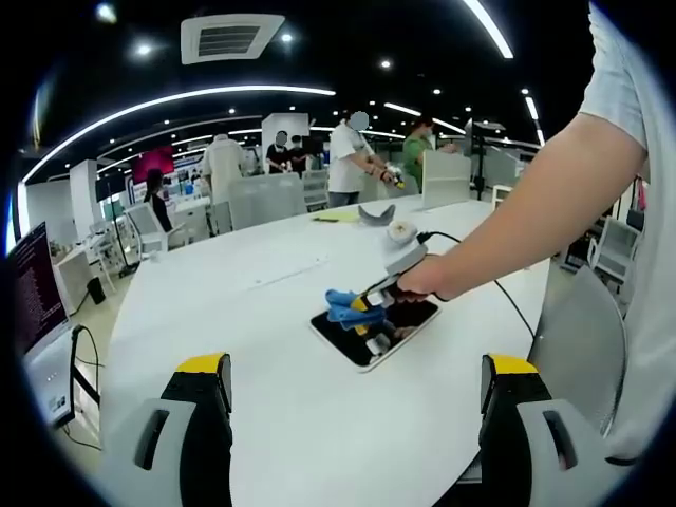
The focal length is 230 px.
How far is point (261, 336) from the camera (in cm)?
39.1
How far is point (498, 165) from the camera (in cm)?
510.5
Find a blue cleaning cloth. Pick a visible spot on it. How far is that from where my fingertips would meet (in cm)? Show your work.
Where the fingertips would meet: at (347, 345), depth ≈ 12.4 cm
Blue cleaning cloth: at (339, 300), depth ≈ 45.1 cm
Forward = object depth - fingertip depth = 45.1 - 12.4 = 32.7 cm
Right of the fingertips ≈ -2.2 cm
Down from the fingertips ≈ 3.4 cm
Distance = sqrt(forward^2 + right^2 + down^2) = sqrt(32.7^2 + (-2.2)^2 + 3.4^2) = 32.9 cm
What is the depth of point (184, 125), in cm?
377.5
